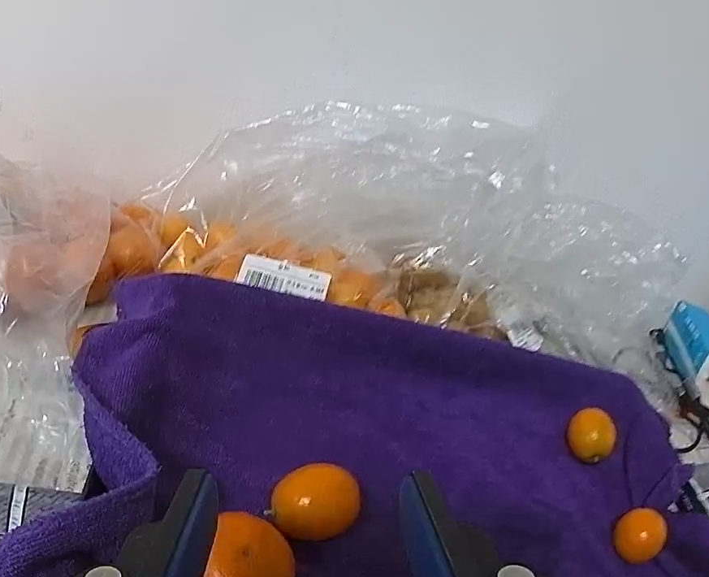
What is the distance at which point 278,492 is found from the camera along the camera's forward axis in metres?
0.18

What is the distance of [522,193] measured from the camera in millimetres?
400

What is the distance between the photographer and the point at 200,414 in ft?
0.72

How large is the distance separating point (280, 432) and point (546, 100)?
1.177 ft

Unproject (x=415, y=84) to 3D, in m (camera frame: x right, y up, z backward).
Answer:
(0.050, 0.163, -0.376)

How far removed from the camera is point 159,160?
0.36 m

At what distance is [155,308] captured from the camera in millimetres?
235

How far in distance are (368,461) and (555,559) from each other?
110 millimetres

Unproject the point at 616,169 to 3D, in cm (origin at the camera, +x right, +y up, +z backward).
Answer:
(26.4, 12.6, -44.6)

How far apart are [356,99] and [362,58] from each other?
0.03 m

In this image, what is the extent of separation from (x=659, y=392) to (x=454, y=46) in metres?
0.35

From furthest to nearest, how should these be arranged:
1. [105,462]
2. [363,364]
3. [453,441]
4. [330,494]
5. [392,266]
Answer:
[392,266] → [363,364] → [453,441] → [330,494] → [105,462]

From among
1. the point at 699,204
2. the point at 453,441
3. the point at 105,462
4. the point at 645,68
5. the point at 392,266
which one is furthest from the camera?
the point at 699,204

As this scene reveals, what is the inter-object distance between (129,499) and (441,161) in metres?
0.27

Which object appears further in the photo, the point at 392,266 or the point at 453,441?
the point at 392,266

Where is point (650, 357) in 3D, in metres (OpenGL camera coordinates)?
(0.312, -0.061, -0.455)

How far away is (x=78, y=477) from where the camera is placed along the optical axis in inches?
6.96

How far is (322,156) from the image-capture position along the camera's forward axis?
33.4 centimetres

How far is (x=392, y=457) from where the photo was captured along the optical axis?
0.24 m

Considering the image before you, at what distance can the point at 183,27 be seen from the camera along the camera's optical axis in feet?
1.04

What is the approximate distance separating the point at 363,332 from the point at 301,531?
0.14 meters

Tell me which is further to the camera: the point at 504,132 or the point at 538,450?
the point at 504,132

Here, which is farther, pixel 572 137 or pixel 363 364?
pixel 572 137
